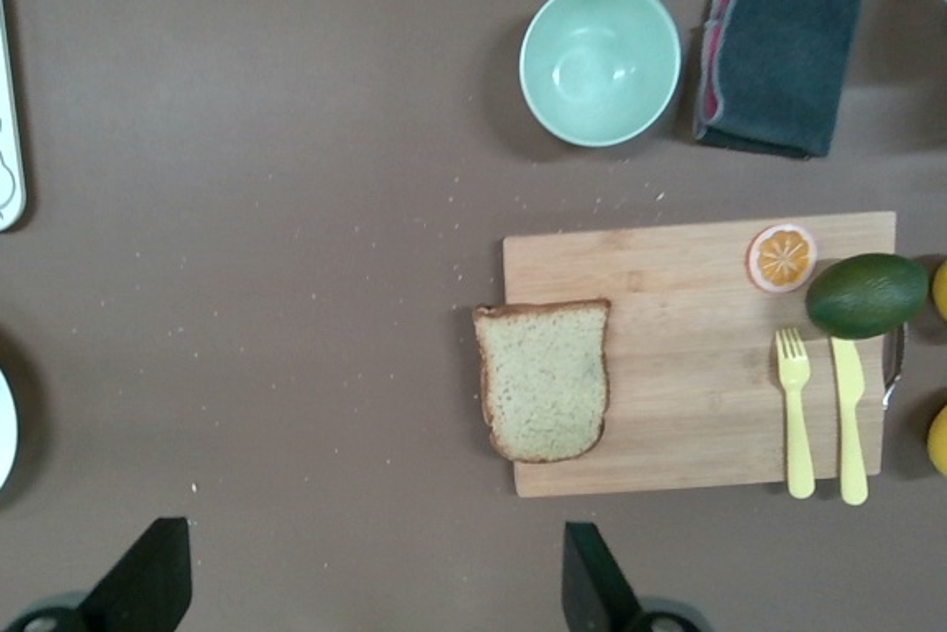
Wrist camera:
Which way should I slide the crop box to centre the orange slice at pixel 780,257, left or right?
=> right
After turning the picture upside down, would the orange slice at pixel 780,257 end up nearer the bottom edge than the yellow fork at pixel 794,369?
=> yes
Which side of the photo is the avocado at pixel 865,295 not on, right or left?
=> left
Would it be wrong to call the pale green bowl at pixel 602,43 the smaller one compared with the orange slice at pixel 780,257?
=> yes
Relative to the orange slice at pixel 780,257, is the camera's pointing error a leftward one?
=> yes
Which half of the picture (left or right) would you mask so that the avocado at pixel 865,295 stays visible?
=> left
